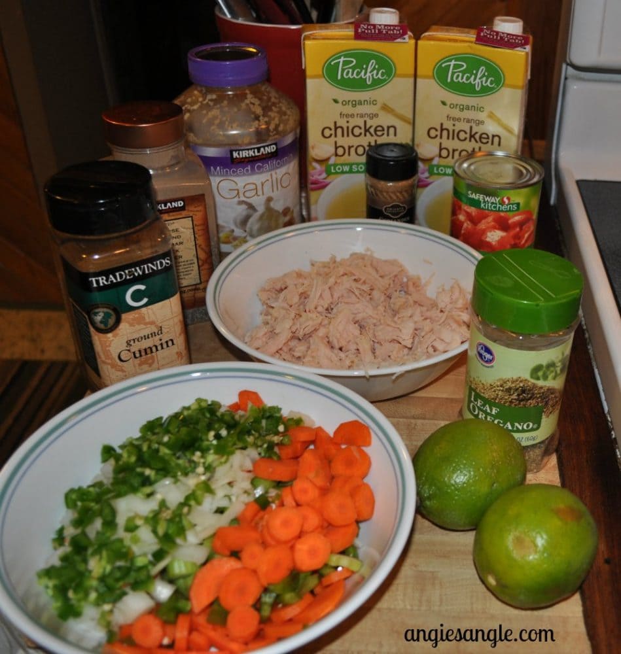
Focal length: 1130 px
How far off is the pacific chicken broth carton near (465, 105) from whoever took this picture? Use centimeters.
91.7 centimetres.
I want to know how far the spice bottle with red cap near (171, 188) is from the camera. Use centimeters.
84.8 centimetres.
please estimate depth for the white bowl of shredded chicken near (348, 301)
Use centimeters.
86.6 centimetres.
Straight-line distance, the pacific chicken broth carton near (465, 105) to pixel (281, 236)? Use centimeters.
18.4 centimetres.
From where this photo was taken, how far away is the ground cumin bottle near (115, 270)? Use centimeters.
75.2 centimetres.
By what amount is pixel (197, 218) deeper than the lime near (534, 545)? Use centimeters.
22.0 centimetres.
